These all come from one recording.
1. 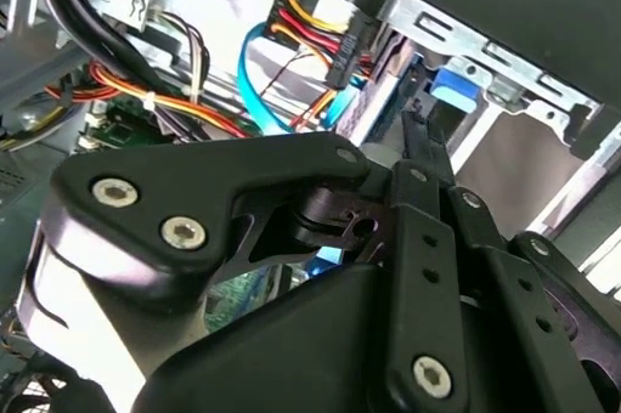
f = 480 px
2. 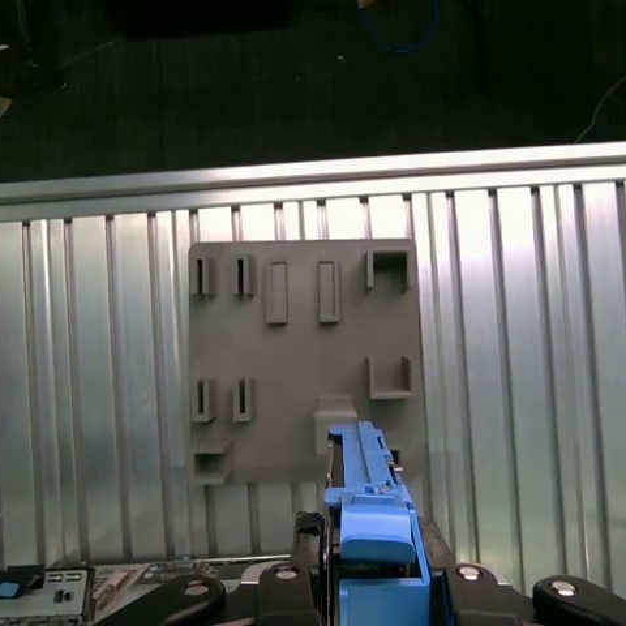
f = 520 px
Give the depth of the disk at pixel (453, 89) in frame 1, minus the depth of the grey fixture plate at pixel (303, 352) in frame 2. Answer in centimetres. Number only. -29.4
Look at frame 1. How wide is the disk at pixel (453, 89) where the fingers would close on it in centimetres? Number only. 1.2
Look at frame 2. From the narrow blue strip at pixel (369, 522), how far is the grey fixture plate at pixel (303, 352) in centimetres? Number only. 34.1
